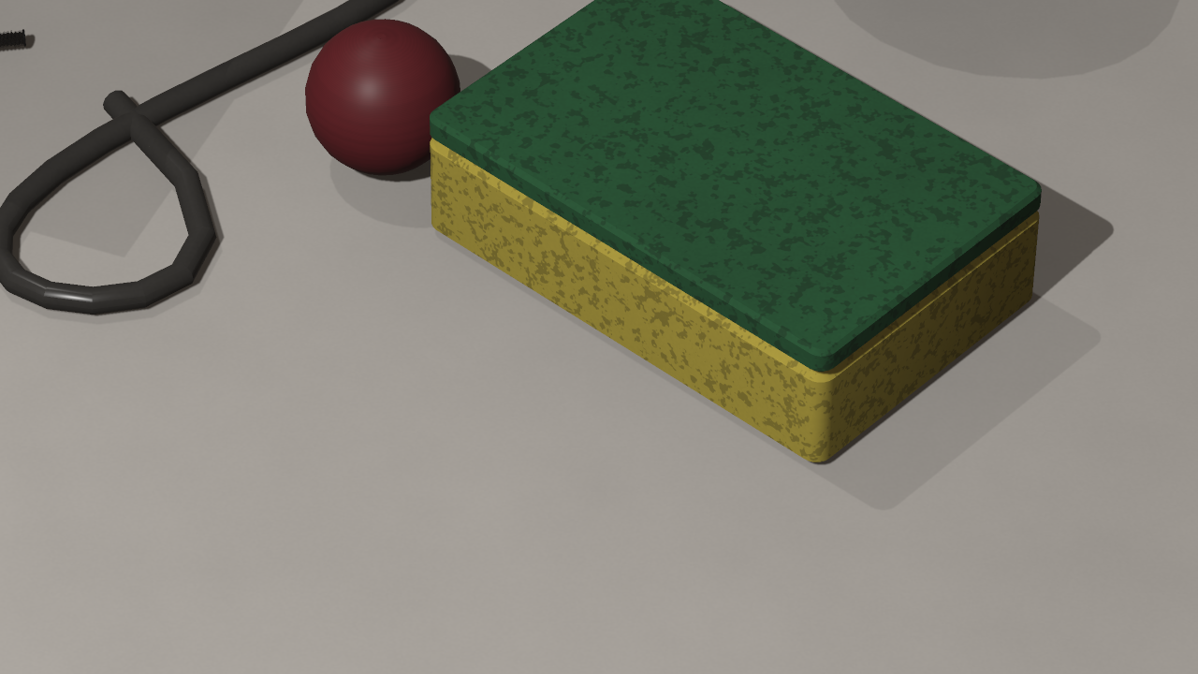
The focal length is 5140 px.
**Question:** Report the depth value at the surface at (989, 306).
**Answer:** approx. 105 centimetres

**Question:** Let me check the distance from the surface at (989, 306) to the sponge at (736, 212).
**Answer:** approx. 6 centimetres

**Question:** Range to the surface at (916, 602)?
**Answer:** approx. 100 centimetres

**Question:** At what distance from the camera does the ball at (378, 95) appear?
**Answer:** approx. 107 centimetres

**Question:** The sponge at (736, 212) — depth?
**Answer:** approx. 104 centimetres

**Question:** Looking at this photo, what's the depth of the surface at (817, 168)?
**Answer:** approx. 105 centimetres

